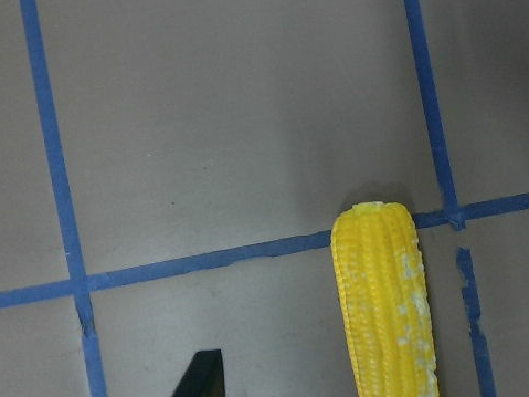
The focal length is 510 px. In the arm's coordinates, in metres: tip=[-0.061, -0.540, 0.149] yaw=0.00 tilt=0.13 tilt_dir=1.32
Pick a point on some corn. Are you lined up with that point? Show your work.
Corn: pixel (379, 268)
Where the gripper would land: (351, 283)
Gap right in the picture ≈ 0.015 m
Gap up in the picture ≈ 0.009 m
Picture right, in the arm's axes = (cos(yaw), sin(yaw)) = (cos(0.00), sin(0.00)) = (1.000, 0.000)
Picture up, in the arm's axes = (-sin(yaw), cos(yaw)) = (0.000, 1.000)
Move = gap right * picture right + gap up * picture up = 0.015 * (1.000, 0.000) + 0.009 * (0.000, 1.000) = (0.015, 0.009) m
Target = tip + move = (-0.061, -0.540) + (0.015, 0.009) = (-0.046, -0.531) m
Distance to move = sqrt(0.015^2 + 0.009^2) = 0.017 m
Lined up (within 0.02 m)? 0.017 < 0.02, so yes
